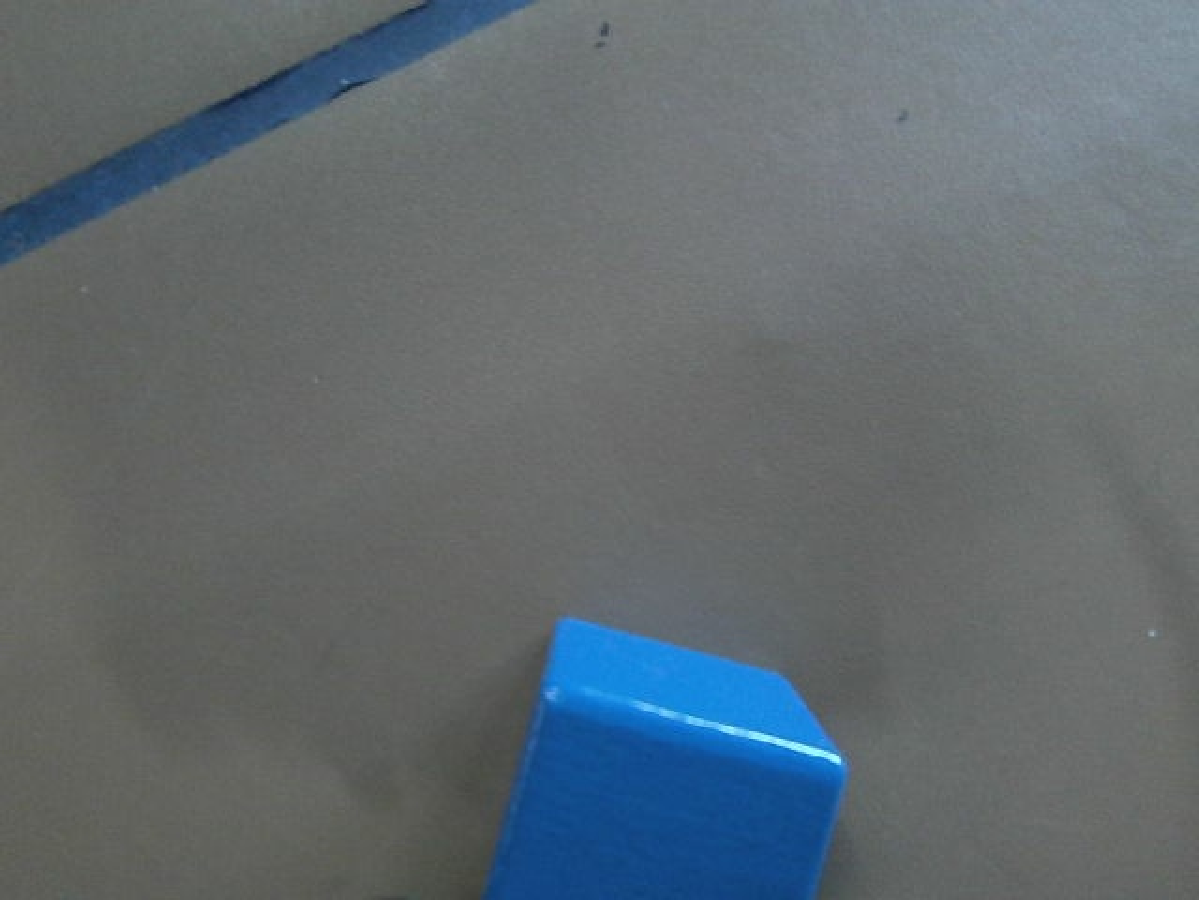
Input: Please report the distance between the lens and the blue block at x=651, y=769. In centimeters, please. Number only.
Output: 13.4
